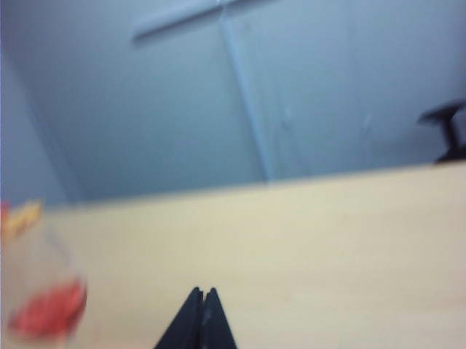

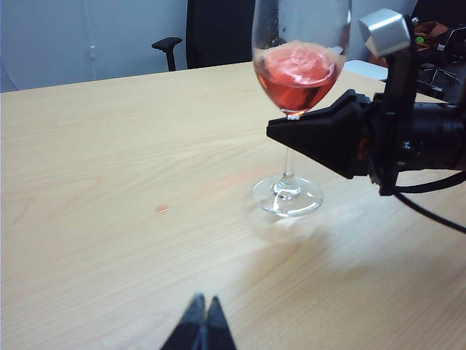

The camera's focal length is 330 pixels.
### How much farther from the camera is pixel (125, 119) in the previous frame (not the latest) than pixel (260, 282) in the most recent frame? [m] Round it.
1.8 metres.

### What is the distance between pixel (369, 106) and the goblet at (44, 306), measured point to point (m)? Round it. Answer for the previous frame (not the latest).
1.8 metres.

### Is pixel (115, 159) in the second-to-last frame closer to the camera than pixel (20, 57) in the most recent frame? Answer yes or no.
No.

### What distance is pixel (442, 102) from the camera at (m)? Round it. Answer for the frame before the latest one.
1.6 metres.

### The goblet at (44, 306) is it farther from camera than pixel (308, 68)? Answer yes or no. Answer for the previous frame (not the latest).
No.

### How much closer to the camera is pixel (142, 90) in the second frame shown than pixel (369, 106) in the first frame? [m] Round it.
1.1 metres.

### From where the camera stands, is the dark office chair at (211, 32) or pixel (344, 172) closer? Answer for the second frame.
Pixel (344, 172).

